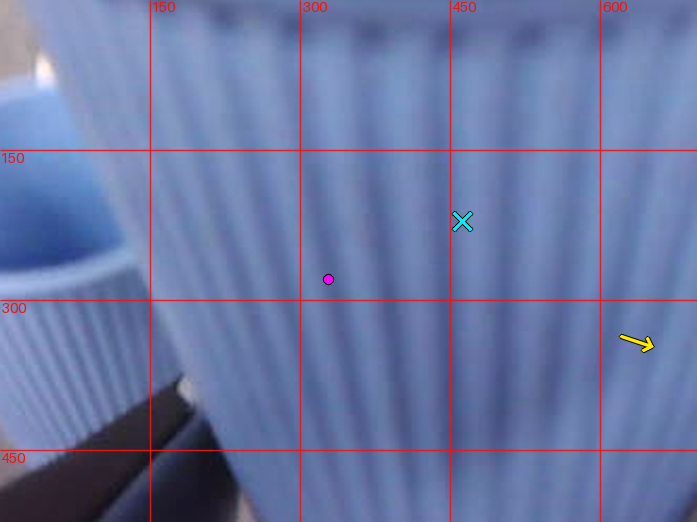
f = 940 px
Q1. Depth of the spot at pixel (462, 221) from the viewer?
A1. 2.2in

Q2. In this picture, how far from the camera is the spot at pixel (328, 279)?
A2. 2.5in

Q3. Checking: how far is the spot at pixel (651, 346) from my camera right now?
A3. 2.6in

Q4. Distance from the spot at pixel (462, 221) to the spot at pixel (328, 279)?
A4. 0.4in

